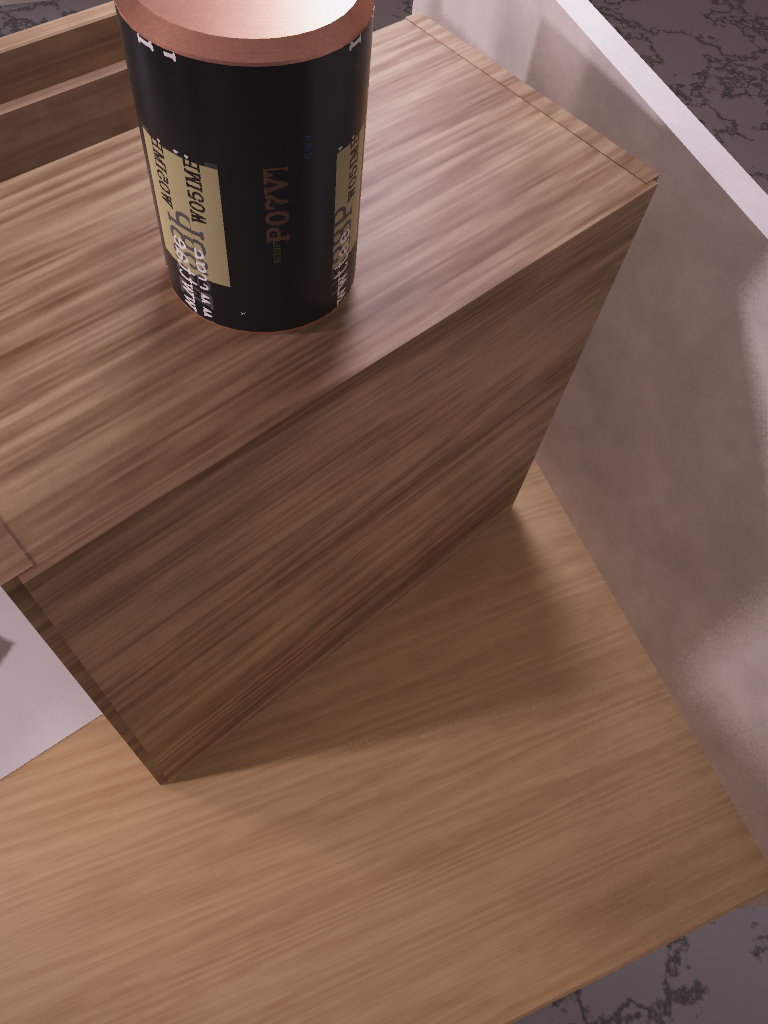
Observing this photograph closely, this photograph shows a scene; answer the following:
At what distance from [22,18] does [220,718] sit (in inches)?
87.29

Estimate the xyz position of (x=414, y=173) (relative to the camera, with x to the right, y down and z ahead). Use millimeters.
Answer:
(14, -154, 354)

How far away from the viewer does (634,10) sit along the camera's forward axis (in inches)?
89.86

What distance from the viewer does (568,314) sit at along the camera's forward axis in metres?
0.41

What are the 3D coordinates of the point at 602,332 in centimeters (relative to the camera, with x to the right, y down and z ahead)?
(14.5, -11.9, 51.4)

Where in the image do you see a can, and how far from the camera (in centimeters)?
[253, 150], 22.6 centimeters

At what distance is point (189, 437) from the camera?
0.888ft

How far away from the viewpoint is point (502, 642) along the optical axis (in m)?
0.57

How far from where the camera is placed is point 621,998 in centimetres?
100.8

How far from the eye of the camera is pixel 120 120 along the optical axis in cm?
45.7

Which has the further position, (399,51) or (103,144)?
(399,51)

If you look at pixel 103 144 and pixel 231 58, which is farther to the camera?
pixel 103 144

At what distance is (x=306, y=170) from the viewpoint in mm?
238

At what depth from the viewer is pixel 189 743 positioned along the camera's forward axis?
46.8cm

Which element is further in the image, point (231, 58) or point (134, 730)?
point (134, 730)

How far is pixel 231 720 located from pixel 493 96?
1.276ft

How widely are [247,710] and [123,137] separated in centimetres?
33.7

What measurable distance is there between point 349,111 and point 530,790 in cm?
43.3
